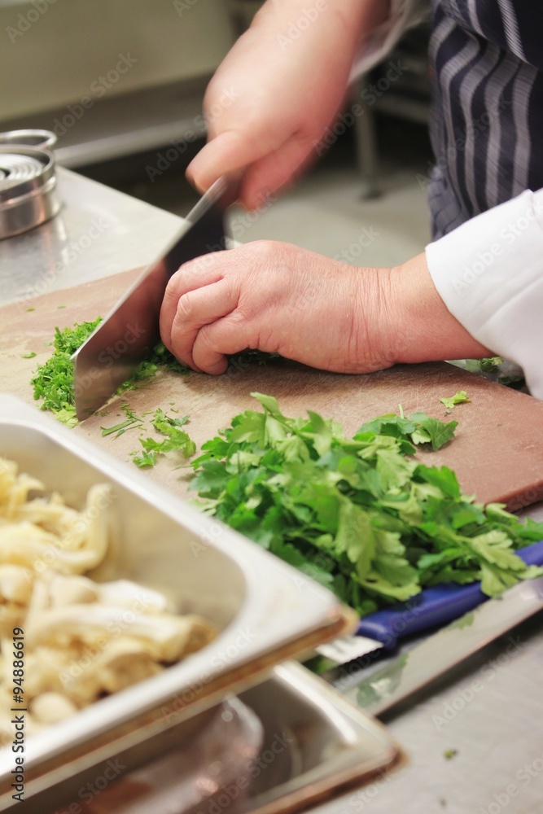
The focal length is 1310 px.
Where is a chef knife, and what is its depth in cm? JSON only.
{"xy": [145, 306], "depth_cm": 76.4}
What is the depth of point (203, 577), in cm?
52.1
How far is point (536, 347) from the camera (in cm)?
69.4
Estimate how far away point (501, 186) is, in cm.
81.1
